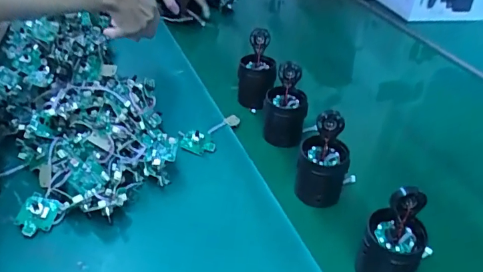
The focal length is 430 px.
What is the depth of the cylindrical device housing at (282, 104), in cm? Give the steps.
Edges: (288, 61), (284, 147)
Actual span: about 11.5 cm
Span in pixels = sqrt((288 - 284)^2 + (147 - 61)^2) = 86 px
Depth = focal length * actual span / span in pixels = 430 * 11.5 / 86 = 57.5 cm
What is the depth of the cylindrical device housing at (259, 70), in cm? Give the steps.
Edges: (267, 30), (248, 108)
Actual span: about 11.9 cm
Span in pixels = sqrt((267 - 248)^2 + (108 - 30)^2) = 80 px
Depth = focal length * actual span / span in pixels = 430 * 11.9 / 80 = 64.0 cm
